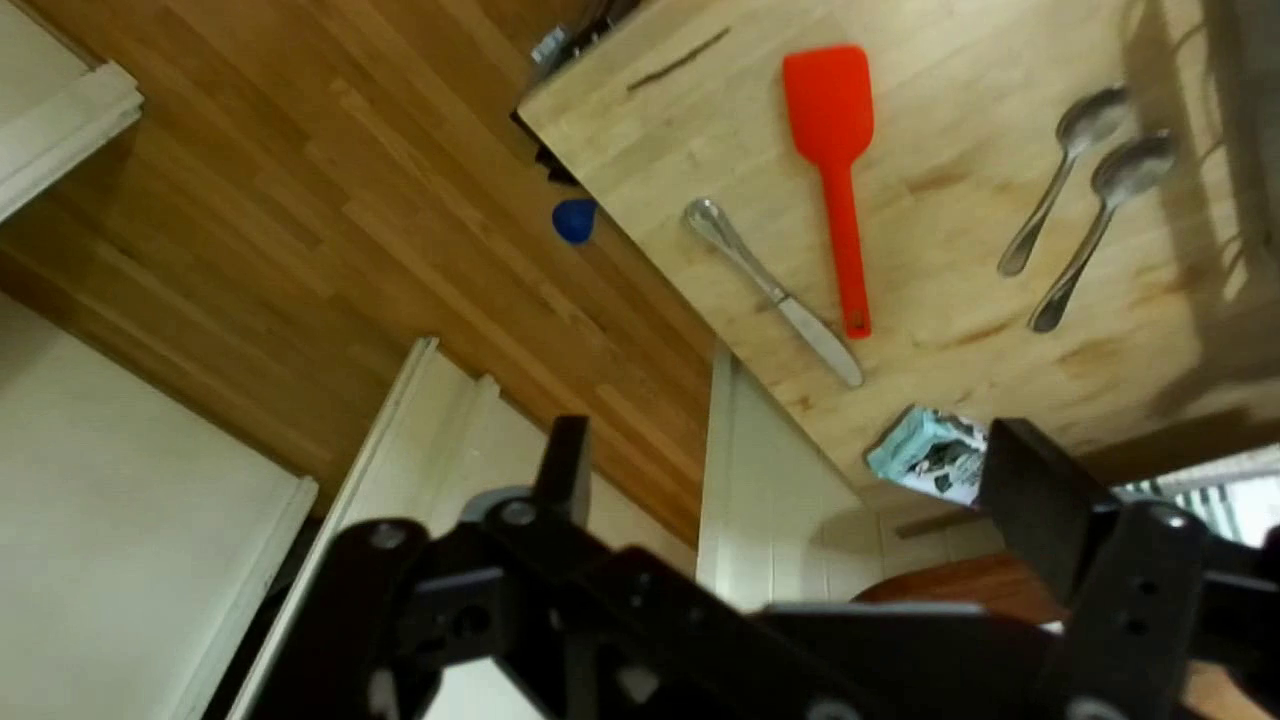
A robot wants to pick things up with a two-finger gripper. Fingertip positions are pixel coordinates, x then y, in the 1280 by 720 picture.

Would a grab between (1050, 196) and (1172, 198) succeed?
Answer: No

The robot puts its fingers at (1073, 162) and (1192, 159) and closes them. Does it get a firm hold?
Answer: Yes

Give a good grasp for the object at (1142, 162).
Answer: [[1086, 164], [1176, 164]]

